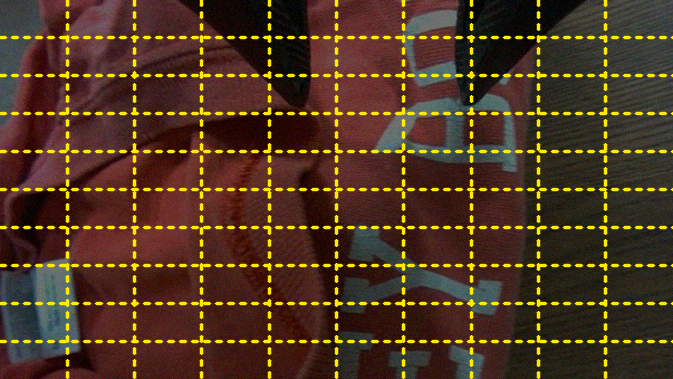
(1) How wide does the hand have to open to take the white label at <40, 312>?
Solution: 2.6 centimeters.
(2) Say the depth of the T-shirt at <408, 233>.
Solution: 10.9 centimeters.
